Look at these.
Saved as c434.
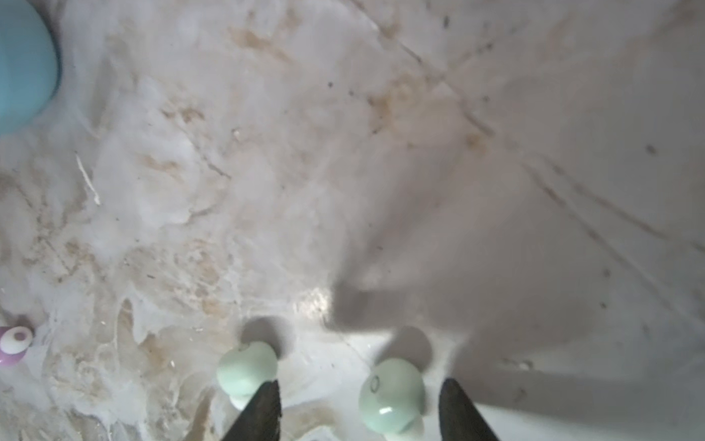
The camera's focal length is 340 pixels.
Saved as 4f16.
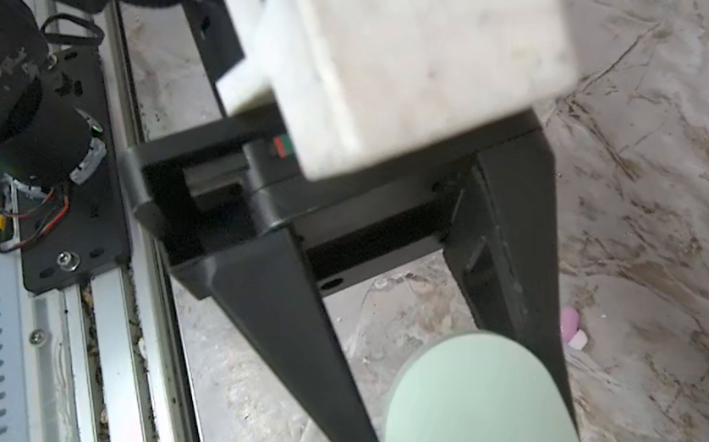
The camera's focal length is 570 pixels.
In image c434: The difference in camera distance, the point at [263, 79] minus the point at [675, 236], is 2.3 centimetres.
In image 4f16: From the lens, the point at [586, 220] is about 37.5 centimetres away.
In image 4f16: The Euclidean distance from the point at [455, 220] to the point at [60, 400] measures 34.3 centimetres.
